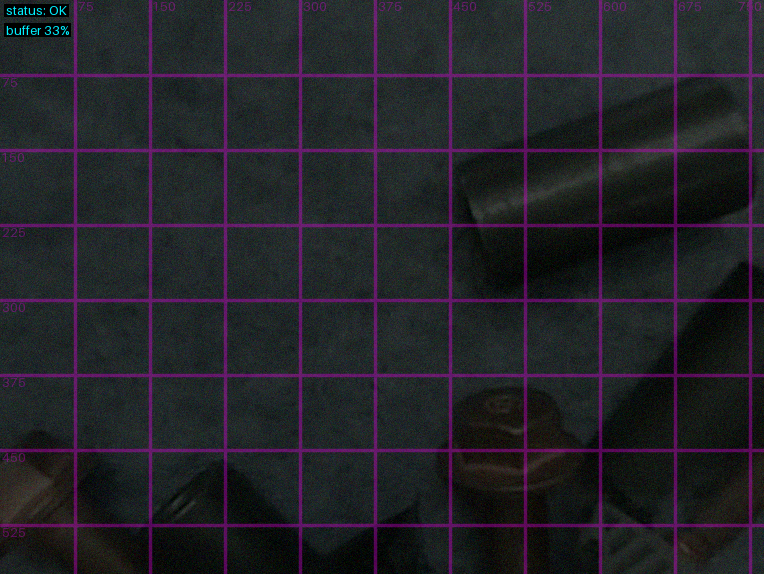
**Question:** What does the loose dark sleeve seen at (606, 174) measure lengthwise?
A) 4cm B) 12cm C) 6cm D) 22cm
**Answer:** A

